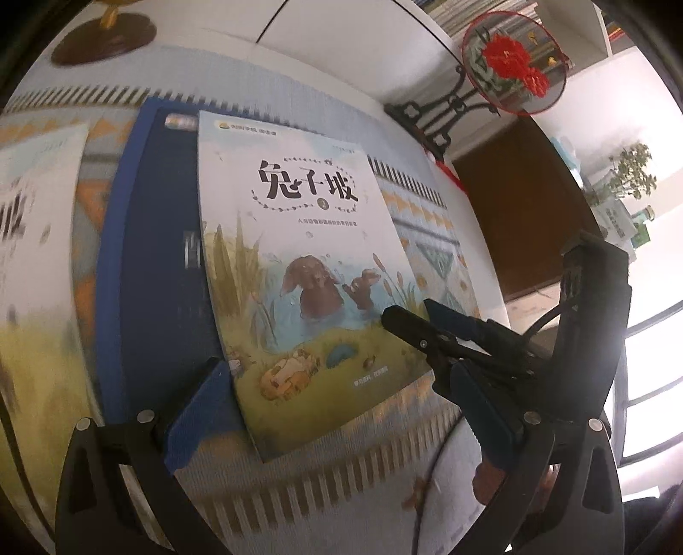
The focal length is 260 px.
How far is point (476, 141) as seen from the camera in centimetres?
50.4

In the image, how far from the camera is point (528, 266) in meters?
0.410

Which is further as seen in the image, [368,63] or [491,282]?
[491,282]

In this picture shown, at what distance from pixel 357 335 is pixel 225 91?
0.240m

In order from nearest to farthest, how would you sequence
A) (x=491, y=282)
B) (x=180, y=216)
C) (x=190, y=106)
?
(x=180, y=216)
(x=190, y=106)
(x=491, y=282)

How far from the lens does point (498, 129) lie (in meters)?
0.456

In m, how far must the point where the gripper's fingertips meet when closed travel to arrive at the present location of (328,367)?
0.024

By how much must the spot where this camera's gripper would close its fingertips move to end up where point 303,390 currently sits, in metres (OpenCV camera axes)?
(-0.019, 0.024, 0.004)

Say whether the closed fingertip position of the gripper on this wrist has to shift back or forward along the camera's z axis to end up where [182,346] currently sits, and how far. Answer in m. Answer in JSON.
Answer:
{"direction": "back", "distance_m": 0.026}

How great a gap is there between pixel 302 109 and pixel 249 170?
0.129m

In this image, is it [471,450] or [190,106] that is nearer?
[190,106]

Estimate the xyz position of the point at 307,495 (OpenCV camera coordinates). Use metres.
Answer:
(-0.018, 0.120, 0.113)

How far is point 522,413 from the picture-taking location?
62mm

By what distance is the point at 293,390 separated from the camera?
132mm

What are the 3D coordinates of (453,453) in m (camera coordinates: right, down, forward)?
(0.113, 0.167, 0.201)

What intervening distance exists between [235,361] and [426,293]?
191 millimetres

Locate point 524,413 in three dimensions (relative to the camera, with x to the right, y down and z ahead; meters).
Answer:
(0.061, 0.042, 0.062)

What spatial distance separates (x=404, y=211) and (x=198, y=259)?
221 mm

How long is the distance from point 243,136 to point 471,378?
211mm

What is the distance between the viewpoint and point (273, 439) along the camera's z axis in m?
0.115

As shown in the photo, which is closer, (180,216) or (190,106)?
(180,216)

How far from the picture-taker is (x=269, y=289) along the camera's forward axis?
0.469 feet

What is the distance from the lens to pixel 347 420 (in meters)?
0.147

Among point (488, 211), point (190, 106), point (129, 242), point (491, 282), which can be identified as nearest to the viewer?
point (129, 242)

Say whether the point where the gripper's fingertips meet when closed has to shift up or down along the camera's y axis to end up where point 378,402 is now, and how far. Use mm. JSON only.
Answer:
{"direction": "down", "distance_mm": 47}

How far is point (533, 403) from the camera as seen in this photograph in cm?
8.8

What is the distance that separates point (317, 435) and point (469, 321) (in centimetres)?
14.2
